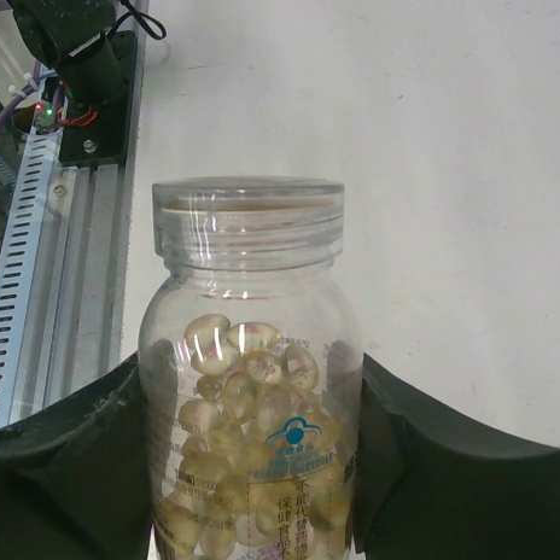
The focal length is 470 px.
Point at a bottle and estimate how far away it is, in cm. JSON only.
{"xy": [251, 353], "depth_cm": 8.5}
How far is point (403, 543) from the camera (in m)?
0.079
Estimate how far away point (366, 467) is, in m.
0.105
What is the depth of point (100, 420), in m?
0.084
